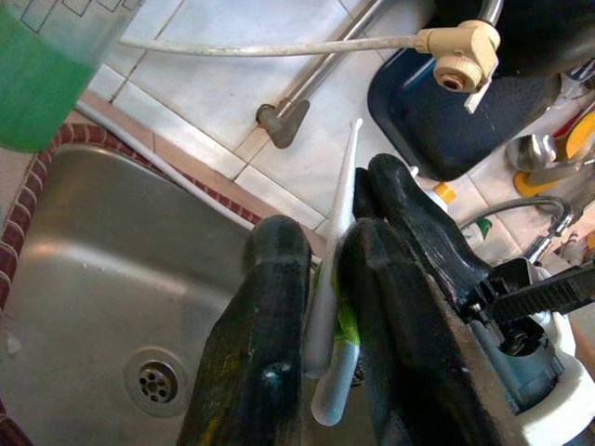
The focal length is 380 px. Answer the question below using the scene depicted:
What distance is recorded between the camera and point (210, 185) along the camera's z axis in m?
0.487

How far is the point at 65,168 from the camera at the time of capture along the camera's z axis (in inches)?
13.51

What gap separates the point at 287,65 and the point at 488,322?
0.429m

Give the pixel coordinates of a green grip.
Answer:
(347, 322)

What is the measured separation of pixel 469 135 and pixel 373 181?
0.507 metres

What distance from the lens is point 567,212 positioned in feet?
1.988

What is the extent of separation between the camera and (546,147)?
2.167ft

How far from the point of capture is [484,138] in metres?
0.602

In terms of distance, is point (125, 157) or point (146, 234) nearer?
point (125, 157)

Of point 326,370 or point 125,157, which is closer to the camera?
point 326,370

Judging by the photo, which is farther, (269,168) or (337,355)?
(269,168)

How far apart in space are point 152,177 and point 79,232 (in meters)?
0.101

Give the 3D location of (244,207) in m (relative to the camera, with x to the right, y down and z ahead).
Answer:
(-0.074, -0.021, 0.520)

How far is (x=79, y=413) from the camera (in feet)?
1.089

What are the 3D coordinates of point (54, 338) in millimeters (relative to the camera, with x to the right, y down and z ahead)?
(-233, 112, 359)

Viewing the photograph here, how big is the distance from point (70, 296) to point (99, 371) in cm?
8.7

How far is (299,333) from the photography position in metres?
0.061

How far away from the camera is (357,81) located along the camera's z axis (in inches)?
20.85
